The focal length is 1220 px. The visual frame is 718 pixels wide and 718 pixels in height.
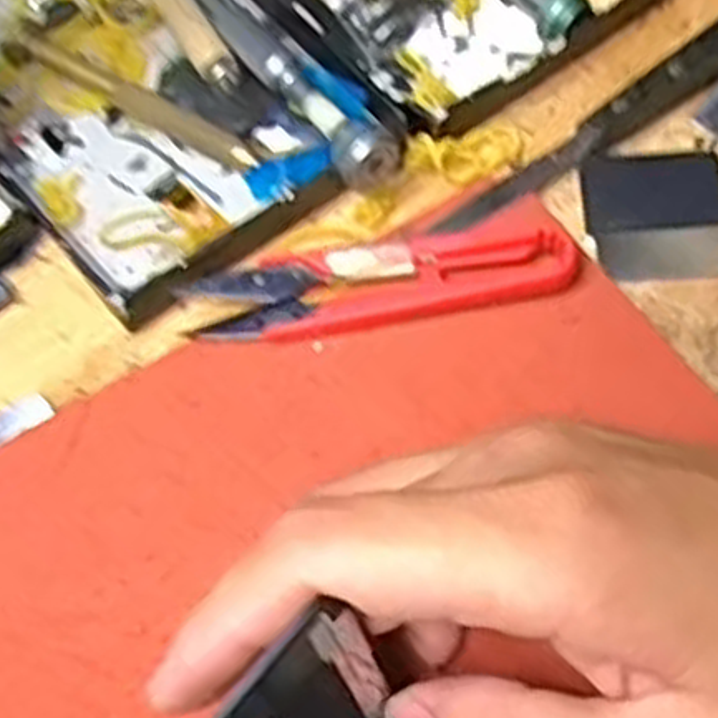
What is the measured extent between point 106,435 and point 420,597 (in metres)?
0.130

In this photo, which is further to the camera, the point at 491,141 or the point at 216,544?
the point at 491,141

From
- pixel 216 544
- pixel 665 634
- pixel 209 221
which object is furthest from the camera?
pixel 209 221

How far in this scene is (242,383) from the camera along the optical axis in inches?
12.32

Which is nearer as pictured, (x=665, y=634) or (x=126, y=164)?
(x=665, y=634)

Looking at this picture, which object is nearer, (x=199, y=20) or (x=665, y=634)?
(x=665, y=634)

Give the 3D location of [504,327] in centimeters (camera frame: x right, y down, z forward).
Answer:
(3.8, -0.8, 31.4)

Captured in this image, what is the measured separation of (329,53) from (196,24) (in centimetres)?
4.0

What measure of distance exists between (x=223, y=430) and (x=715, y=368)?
0.416 ft

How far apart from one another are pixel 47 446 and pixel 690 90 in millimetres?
205

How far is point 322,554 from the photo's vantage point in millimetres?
206

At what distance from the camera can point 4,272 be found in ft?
1.126

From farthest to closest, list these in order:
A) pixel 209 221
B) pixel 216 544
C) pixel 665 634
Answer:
pixel 209 221 > pixel 216 544 > pixel 665 634

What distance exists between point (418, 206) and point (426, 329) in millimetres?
45

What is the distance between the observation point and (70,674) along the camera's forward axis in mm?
280

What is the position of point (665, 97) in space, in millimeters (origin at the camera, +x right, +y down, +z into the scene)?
(88, -75, 349)

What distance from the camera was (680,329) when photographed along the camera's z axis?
0.317 meters

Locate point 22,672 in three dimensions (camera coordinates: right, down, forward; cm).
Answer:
(-7.7, 7.2, 28.0)

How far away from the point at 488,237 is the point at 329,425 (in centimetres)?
6.8

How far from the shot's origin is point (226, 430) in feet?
1.008

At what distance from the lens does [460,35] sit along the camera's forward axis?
0.371m

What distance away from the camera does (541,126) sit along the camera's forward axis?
0.356m

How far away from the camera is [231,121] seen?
0.358m
